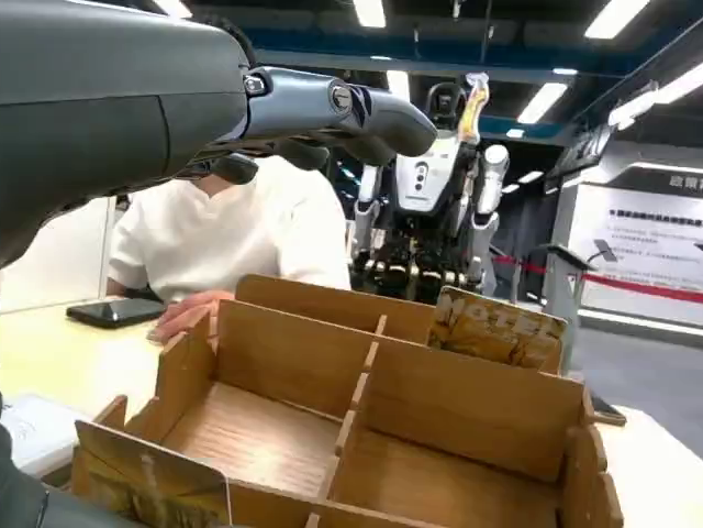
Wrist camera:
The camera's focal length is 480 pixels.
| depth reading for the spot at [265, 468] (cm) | 22 |
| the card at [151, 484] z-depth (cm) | 14 |
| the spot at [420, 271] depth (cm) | 193 |
